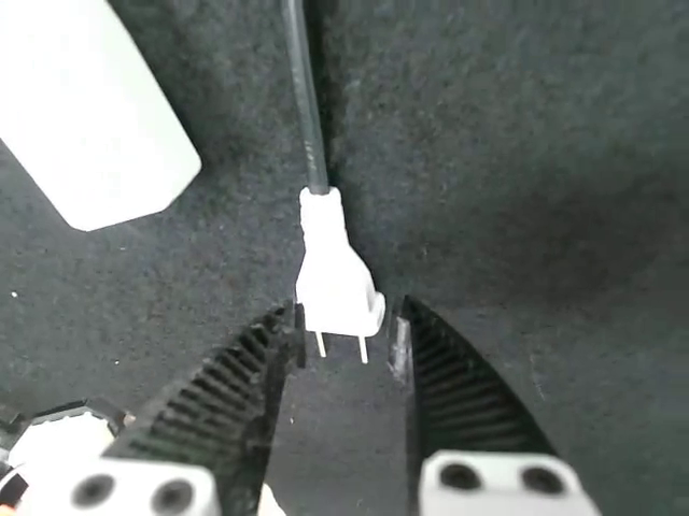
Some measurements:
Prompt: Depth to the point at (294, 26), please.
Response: 91 mm

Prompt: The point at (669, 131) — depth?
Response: 94 mm

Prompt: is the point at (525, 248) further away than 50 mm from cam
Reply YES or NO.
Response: YES

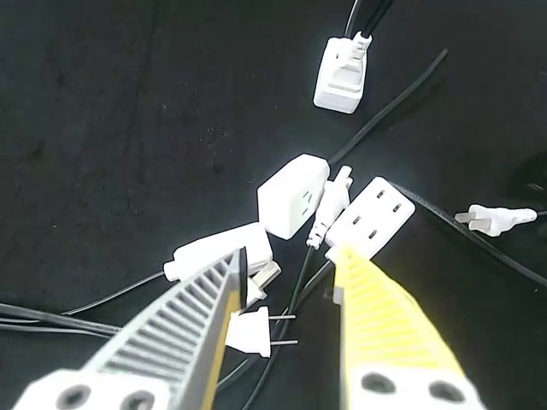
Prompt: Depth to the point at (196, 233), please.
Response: 230 mm

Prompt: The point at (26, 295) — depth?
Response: 209 mm

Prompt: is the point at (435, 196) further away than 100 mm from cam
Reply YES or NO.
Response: YES

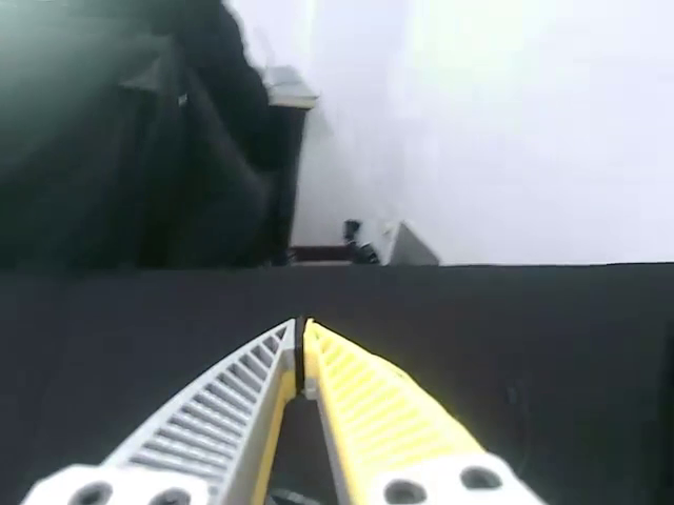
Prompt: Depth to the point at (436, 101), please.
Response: 1028 mm

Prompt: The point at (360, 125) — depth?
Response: 1308 mm

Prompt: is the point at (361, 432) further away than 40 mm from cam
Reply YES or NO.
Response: YES

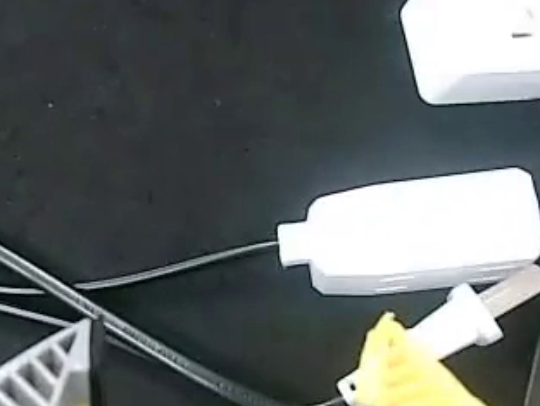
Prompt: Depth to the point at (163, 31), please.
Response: 218 mm

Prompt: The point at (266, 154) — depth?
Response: 212 mm

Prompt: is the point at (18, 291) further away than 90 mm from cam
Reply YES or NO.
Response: YES

